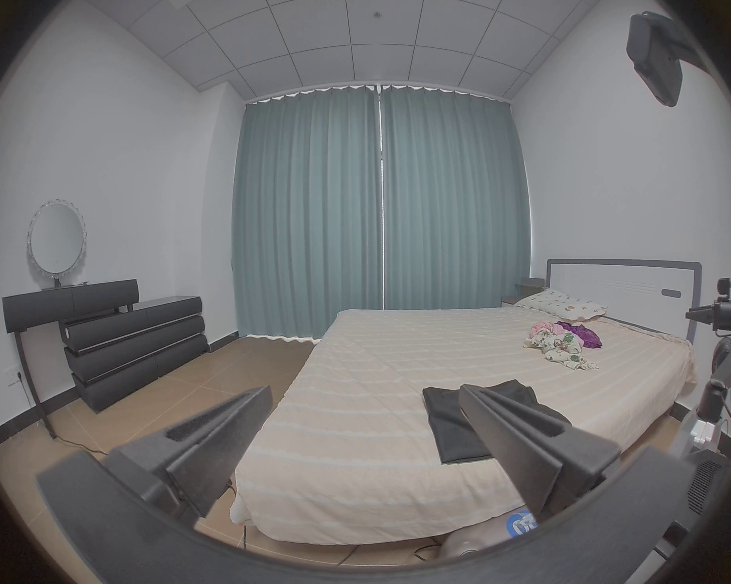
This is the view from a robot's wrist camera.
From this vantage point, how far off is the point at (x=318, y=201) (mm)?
Measured from the camera, the point at (x=318, y=201) is 1933 millimetres away.

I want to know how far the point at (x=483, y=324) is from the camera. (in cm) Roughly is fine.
Seen from the camera, the point at (x=483, y=324) lies at a depth of 118 centimetres.

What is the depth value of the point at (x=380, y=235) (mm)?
The range from the camera to the point at (x=380, y=235) is 1949 millimetres.

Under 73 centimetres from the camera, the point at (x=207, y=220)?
no

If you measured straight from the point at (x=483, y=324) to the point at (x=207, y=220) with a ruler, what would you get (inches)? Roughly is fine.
The 3D distance between the point at (x=483, y=324) and the point at (x=207, y=220) comes to 96 inches.

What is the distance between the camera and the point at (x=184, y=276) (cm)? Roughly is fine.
The z-distance from the camera to the point at (x=184, y=276) is 157 centimetres.

